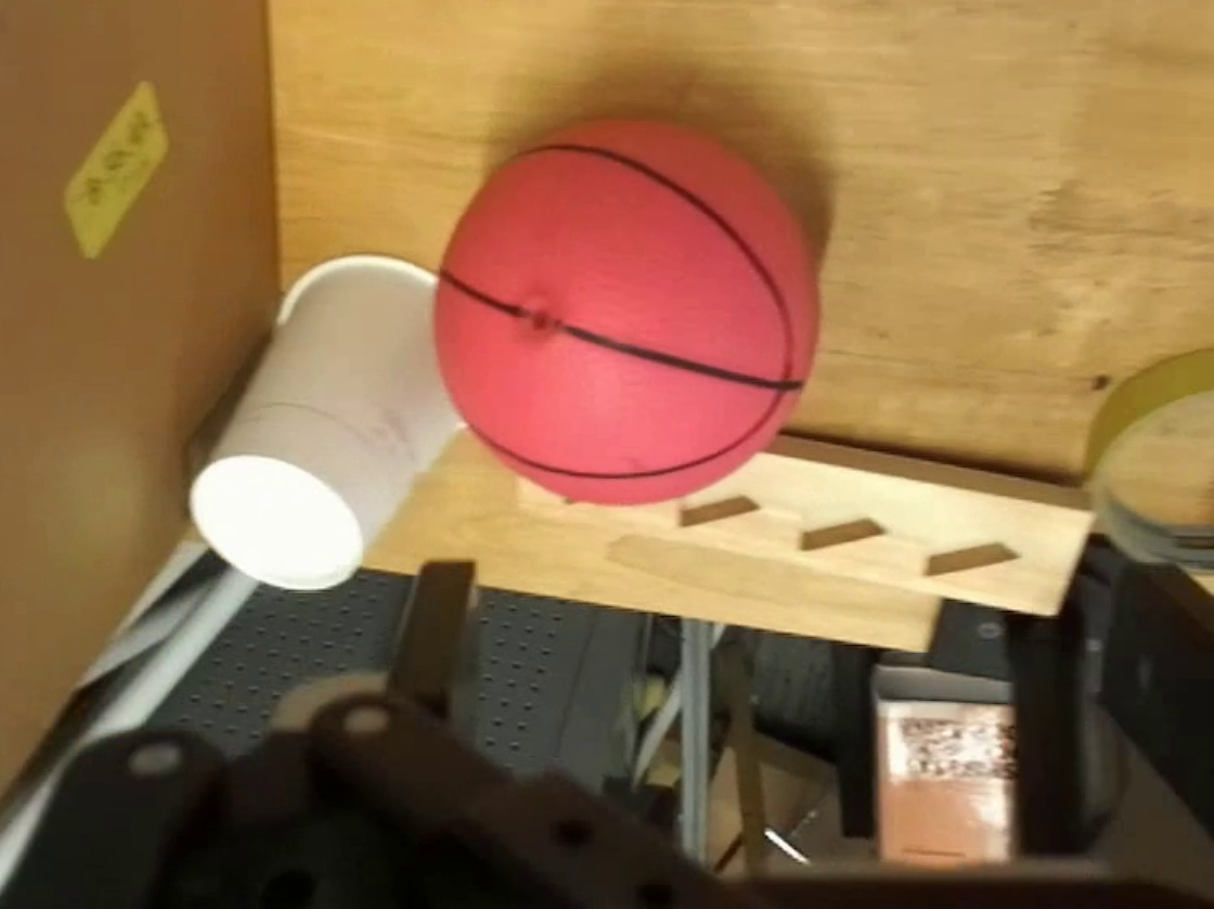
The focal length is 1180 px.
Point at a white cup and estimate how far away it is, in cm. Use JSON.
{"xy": [326, 419], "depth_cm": 39.5}
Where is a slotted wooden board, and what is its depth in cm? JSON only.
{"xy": [890, 522], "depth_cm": 44.6}
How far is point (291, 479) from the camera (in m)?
0.382
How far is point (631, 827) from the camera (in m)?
0.093
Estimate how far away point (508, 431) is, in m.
0.368
